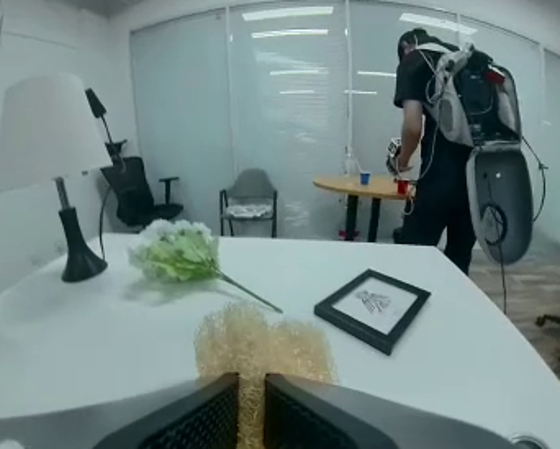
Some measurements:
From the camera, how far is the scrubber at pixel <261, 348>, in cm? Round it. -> Roughly 11 cm from the viewpoint.
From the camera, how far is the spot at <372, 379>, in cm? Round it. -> Roughly 21 cm from the viewpoint.
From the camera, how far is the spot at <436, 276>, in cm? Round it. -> Roughly 40 cm from the viewpoint.
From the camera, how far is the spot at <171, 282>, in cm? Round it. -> Roughly 38 cm from the viewpoint.
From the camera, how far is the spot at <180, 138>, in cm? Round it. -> Roughly 233 cm from the viewpoint.
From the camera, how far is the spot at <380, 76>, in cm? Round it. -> Roughly 200 cm from the viewpoint.
